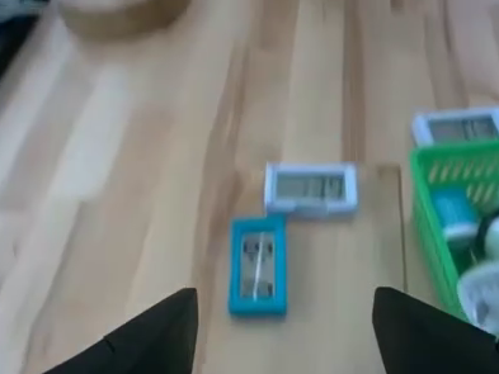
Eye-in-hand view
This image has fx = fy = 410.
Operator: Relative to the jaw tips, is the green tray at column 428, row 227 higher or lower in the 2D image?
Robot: higher
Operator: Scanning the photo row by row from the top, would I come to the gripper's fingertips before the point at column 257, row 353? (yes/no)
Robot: yes
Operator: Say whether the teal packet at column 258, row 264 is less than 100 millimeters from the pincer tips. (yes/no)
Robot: no
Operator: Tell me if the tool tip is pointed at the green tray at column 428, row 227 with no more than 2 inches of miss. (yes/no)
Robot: no
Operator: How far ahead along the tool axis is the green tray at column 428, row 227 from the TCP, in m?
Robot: 0.113 meters
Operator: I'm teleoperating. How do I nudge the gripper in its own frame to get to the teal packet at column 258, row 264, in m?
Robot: left 0.006 meters, down 0.050 meters, forward 0.134 meters
